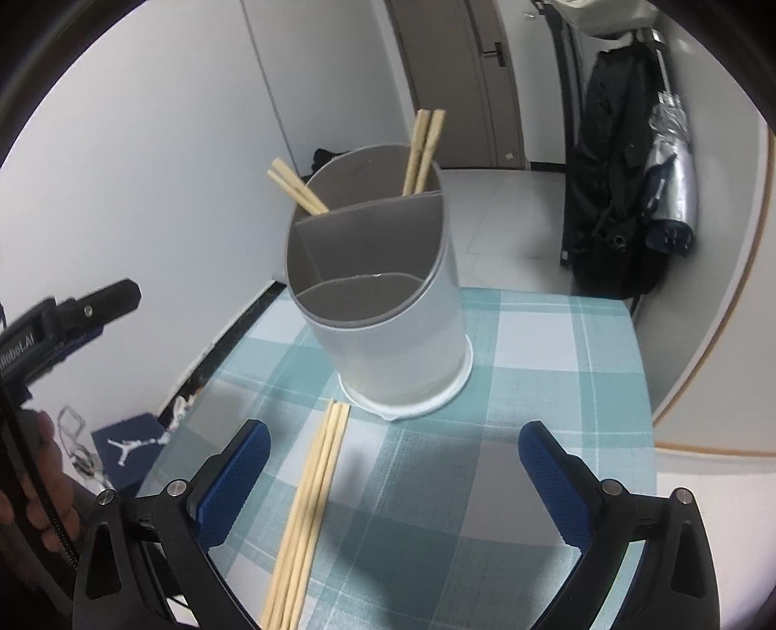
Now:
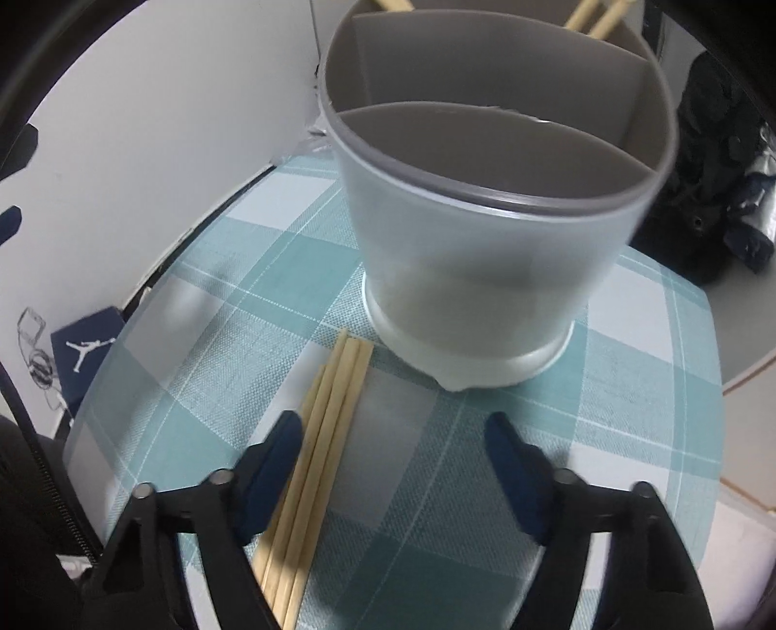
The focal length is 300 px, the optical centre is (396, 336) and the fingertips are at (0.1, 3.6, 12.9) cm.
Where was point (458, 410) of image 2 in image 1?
[401, 433]
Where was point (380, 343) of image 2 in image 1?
[352, 403]
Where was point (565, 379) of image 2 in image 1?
[474, 403]
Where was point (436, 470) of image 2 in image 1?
[389, 469]
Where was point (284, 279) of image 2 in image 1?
[295, 374]
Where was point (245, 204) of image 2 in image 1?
[260, 327]
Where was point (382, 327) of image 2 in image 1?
[350, 392]
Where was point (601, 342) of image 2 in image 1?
[504, 373]
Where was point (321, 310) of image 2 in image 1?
[319, 390]
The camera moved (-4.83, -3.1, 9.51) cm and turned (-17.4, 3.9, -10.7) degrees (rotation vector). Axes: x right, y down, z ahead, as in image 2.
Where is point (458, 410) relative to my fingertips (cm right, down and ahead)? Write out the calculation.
Same point in image 1: (401, 433)
Lens distortion: small
Without the rotation = (401, 433) rotated by (17.4, -3.9, 10.7) degrees = (372, 337)
Disparity in x = 372 − 458 = -86 px
Pixels from centre = 372 − 396 = -24 px
Depth = (focal length × move right − pixels from centre × move ahead) ÷ disparity = (300 × (-4.83) − (-24) × 9.51) ÷ (-86) = (-1449 − (-228.24)) ÷ (-86) = -1220.76 ÷ (-86) = 14.2 cm
Right of the camera = (x − centre x) × depth ÷ focal length = (458 − 396) × 14.2 ÷ 300 = 2.9 cm
Down from the camera = (y − centre y) × depth ÷ focal length = (410 − 336) × 14.2 ÷ 300 = 3.5 cm
From the fingertips = (right, down, depth) − fingertips = (2.9, 3.5, 14.2) − (0.1, 3.6, 12.9) = (2.8, -0.1, 1.3) cm
Between the fingers? maybe
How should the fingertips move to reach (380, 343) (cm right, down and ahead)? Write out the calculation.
Same point in image 1: (352, 403)
Lens distortion: small
Without the rotation = (352, 403) rotated by (17.4, -3.9, 10.7) degrees = (329, 300)
Disparity in x = 329 − 380 = -51 px
Pixels from centre = 329 − 396 = -67 px
Depth = (focal length × move right − pixels from centre × move ahead) ÷ disparity = (300 × (-4.83) − (-67) × 9.51) ÷ (-51) = (-1449 − (-637.17)) ÷ (-51) = -811.83 ÷ (-51) = 15.9 cm
Right of the camera = (x − centre x) × depth ÷ focal length = (380 − 396) × 15.9 ÷ 300 = -0.8 cm
Down from the camera = (y − centre y) × depth ÷ focal length = (343 − 336) × 15.9 ÷ 300 = 0.4 cm
From the fingertips = (right, down, depth) − fingertips = (-0.8, 0.4, 15.9) − (0.1, 3.6, 12.9) = (-0.9, -3.2, 3.0) cm
Between the fingers? no
